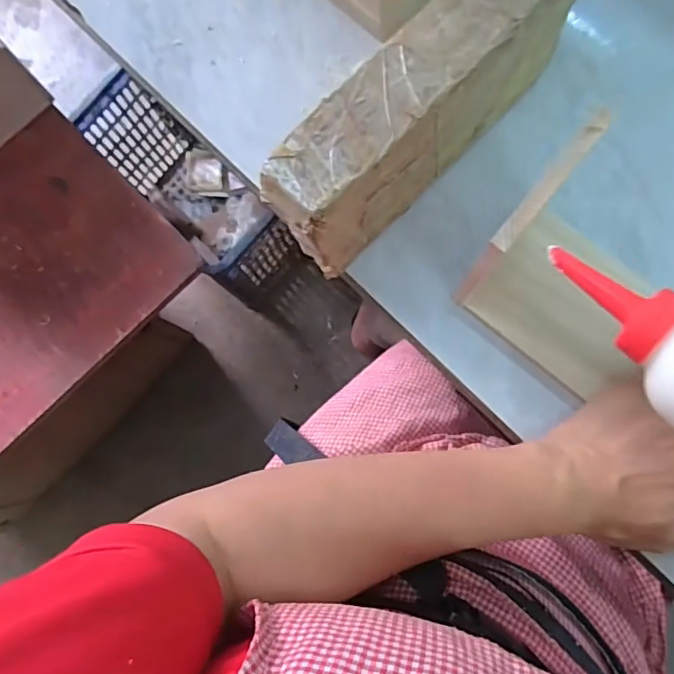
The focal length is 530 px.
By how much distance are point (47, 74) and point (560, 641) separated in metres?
1.362

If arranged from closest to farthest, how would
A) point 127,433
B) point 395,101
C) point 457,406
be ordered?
1. point 395,101
2. point 457,406
3. point 127,433

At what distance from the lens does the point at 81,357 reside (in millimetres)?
623

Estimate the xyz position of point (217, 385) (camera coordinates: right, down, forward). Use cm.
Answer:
(-23.5, 9.9, 107.0)

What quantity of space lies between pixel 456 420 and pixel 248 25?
0.344 m

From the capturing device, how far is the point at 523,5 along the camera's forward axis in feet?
0.919

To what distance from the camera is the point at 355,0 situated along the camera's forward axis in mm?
379

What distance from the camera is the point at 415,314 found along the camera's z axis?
14.11 inches

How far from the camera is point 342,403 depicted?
466 millimetres

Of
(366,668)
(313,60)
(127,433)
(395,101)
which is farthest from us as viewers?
(127,433)

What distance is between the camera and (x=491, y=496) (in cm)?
27.4

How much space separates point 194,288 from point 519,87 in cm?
82.6

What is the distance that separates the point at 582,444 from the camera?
309mm

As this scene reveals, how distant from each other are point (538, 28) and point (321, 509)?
0.290 m

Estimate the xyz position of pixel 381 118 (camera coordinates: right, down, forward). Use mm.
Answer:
(24, -110, 278)

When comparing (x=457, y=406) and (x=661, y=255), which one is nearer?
(x=661, y=255)

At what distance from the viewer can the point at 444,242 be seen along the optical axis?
364 mm

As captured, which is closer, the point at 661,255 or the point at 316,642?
the point at 316,642

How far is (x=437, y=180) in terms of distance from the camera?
374 mm

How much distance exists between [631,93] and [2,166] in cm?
67.8

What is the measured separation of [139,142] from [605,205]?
2.933 feet

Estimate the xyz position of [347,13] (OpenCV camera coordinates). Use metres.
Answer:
(0.009, -0.230, 0.399)

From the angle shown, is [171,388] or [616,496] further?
[171,388]
